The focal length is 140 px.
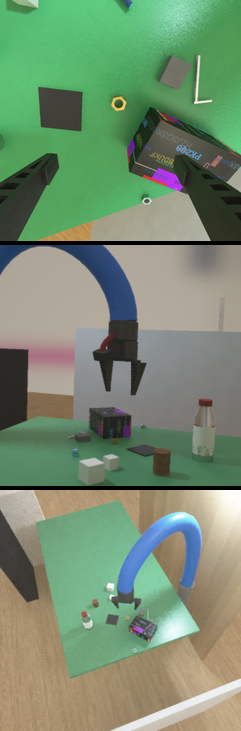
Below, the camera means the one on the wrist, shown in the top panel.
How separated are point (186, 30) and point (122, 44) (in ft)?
0.270

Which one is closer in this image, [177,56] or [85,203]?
[177,56]

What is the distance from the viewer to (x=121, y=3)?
0.560 ft

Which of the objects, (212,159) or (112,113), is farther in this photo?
(112,113)

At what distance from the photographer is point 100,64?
0.193 m

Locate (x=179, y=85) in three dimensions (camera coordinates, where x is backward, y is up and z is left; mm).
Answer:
(-190, 46, -78)

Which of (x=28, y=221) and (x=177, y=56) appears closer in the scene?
(x=177, y=56)

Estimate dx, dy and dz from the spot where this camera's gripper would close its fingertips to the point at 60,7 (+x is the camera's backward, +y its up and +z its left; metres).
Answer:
(-0.076, 0.163, 0.069)

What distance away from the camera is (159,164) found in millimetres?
178

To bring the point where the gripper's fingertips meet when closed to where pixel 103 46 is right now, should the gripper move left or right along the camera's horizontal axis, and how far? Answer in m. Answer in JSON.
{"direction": "left", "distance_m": 0.020}

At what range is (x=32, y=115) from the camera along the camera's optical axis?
21.7 centimetres

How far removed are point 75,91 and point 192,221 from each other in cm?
57.4

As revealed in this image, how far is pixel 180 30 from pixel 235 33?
2.79 inches

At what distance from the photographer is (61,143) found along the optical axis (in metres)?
0.234

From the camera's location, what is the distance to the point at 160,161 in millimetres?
177

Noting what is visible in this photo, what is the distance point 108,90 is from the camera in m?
0.205

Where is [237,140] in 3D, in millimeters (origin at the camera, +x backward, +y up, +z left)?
(-234, -33, -191)

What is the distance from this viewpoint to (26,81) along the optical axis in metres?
0.201

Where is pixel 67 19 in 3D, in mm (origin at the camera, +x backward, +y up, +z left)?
(-176, 124, 66)

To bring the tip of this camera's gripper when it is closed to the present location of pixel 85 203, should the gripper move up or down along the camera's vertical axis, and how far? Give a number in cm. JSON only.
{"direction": "down", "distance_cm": 13.4}

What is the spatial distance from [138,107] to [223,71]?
0.414ft

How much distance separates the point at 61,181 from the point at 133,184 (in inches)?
5.15

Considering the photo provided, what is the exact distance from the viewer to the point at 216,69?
19.6cm

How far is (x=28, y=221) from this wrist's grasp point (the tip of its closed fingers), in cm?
32.6

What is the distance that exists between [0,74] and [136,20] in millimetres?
196
